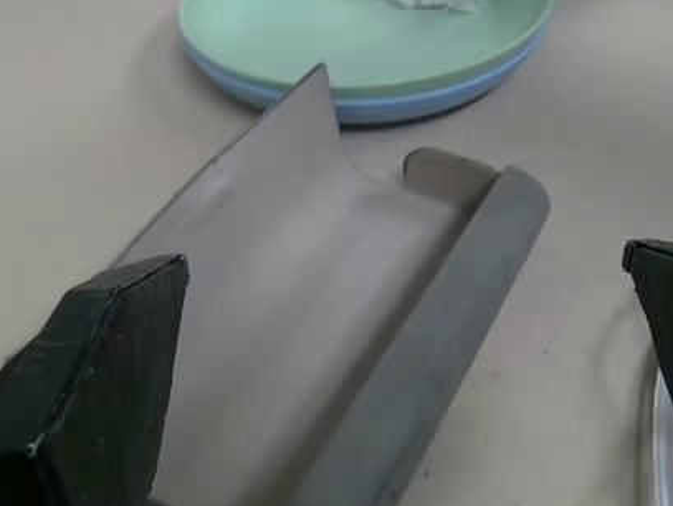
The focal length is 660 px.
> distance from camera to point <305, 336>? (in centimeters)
It's roughly 20.6 cm from the lens.
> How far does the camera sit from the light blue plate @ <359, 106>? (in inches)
About 10.4 in.
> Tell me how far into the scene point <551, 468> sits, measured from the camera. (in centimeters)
It's roughly 18.3 cm from the lens.
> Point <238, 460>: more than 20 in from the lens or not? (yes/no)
No
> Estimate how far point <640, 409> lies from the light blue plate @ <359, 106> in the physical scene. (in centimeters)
That's roughly 15.0 cm.
